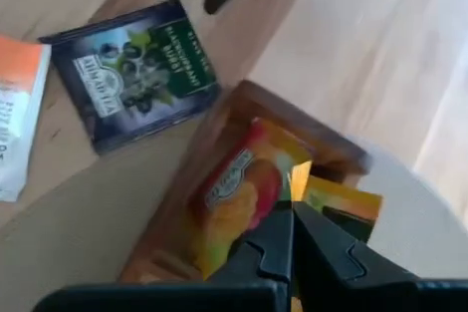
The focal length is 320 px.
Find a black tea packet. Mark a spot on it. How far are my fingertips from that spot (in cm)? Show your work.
Where the fingertips would meet: pixel (297, 214), depth: about 10.9 cm
Black tea packet: pixel (131, 62), depth: about 17.5 cm
Forward = object depth - fingertip depth = 17.5 - 10.9 = 6.6 cm
Right of the fingertips: about -8.4 cm
Down from the fingertips: about -7.1 cm
Straight-line distance = sqrt(forward^2 + right^2 + down^2) = sqrt(6.6^2 + (-8.4)^2 + (-7.1)^2) = 12.8 cm
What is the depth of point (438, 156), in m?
0.246
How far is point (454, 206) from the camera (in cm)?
24.6
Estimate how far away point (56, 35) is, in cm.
16.5
